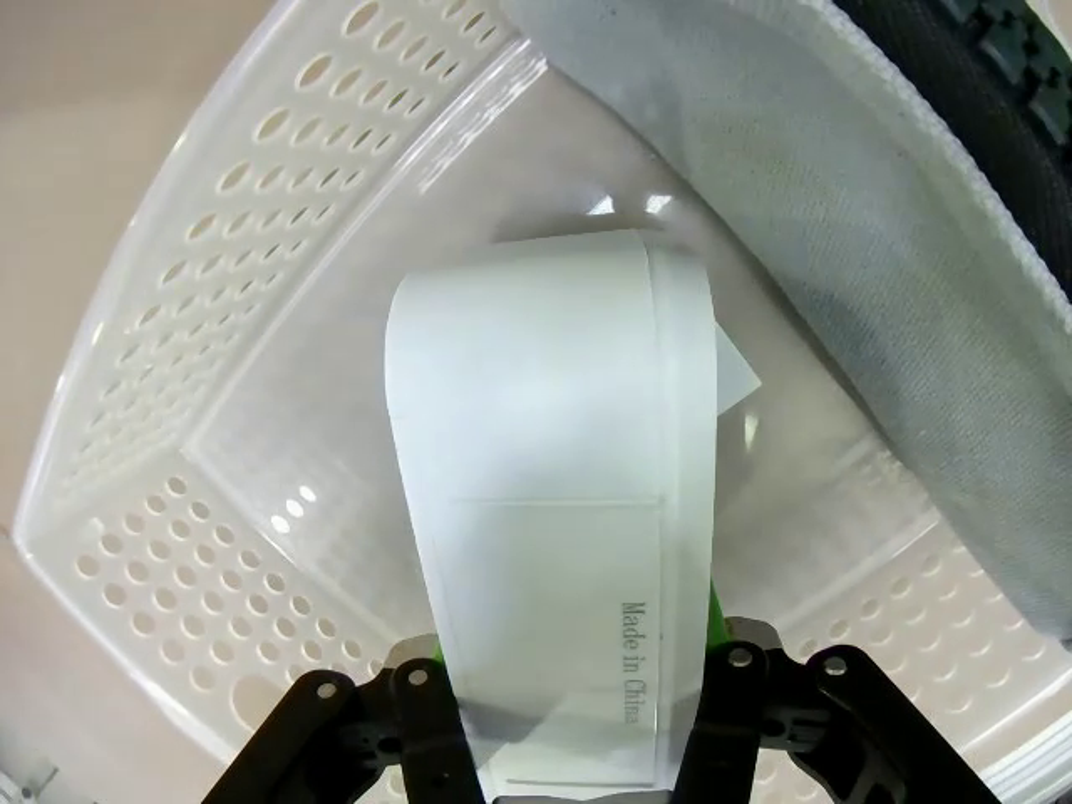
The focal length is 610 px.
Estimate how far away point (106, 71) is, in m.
0.15
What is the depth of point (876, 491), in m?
0.17
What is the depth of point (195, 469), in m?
0.19
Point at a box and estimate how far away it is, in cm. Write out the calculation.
Position in the image: (553, 505)
Edge pixels: (414, 535), (713, 503)
Apparent span = √((713 - 414)² + (535 - 503)²) = 301 px
Actual span ≈ 4.5 cm
Depth = focal length × actual span / apparent span = 610 × 4.5 / 301 = 9.1 cm
